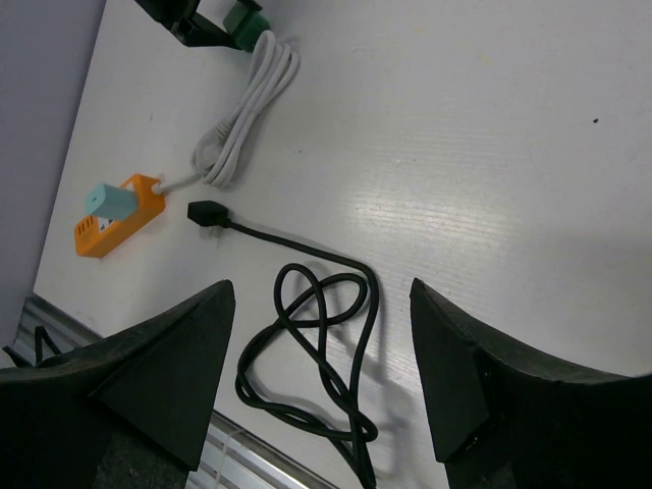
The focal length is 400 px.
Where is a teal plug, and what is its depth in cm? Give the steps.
Position in the image: (109, 203)
Edge pixels: (107, 218), (115, 187)
Apparent span = sqrt((115 - 107)^2 + (218 - 187)^2) = 32 px
Actual span: about 3.9 cm
Depth = focal length * actual span / apparent span = 400 * 3.9 / 32 = 48.8 cm
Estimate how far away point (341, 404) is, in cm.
29.1
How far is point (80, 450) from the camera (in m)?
0.064
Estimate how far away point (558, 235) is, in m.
0.272
